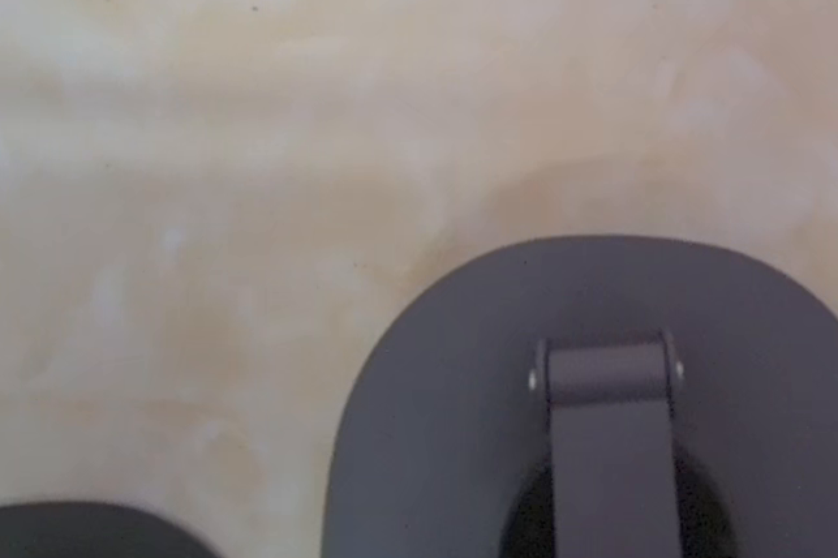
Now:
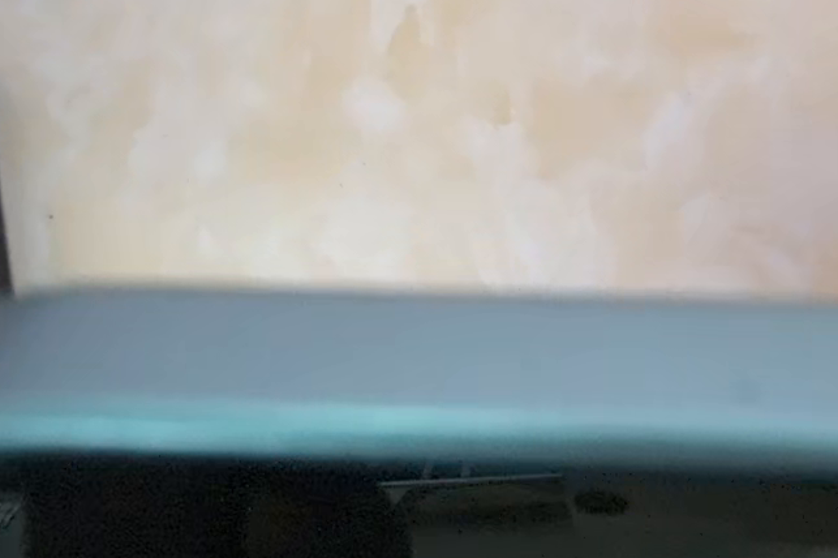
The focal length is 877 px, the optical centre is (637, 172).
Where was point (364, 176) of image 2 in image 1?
out of view
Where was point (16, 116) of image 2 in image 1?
out of view
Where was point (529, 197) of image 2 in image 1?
out of view
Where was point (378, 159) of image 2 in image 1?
out of view
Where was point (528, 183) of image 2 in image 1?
out of view
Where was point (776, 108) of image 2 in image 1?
out of view
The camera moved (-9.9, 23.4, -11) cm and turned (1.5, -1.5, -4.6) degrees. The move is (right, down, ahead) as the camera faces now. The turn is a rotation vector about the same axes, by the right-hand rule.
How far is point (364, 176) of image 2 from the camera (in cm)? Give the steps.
In image 1: out of view, so can't triangulate
Depth by eye: about 22.5 cm
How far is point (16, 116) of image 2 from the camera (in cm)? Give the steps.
In image 1: out of view, so can't triangulate
Depth by eye: about 23.5 cm
